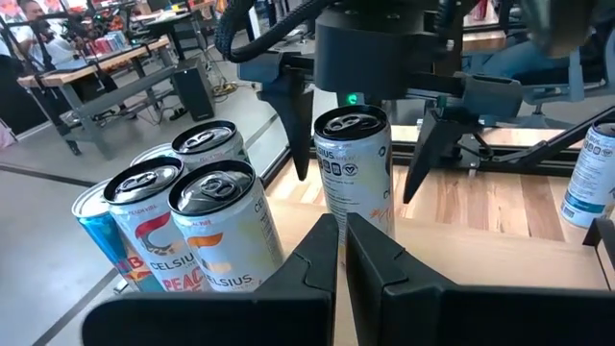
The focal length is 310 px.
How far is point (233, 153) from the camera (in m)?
0.241
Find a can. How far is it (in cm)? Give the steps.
Location: (355, 173)
Endpoints: (324, 191), (392, 181)
Size in the image = √((392 − 324)² + (191 − 181)²) = 69 px
Real size ≈ 5.2 cm
Depth = focal length × real size ÷ size in the image = 310 × 5.2 ÷ 69 = 23.4 cm
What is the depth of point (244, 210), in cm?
17.5
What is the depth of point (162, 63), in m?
3.639
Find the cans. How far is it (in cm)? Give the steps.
Location: (184, 228)
Endpoints: (191, 248), (267, 206)
Size in the image = √((267 − 191)² + (248 − 206)²) = 87 px
Real size ≈ 5.0 cm
Depth = focal length × real size ÷ size in the image = 310 × 5.0 ÷ 87 = 17.8 cm
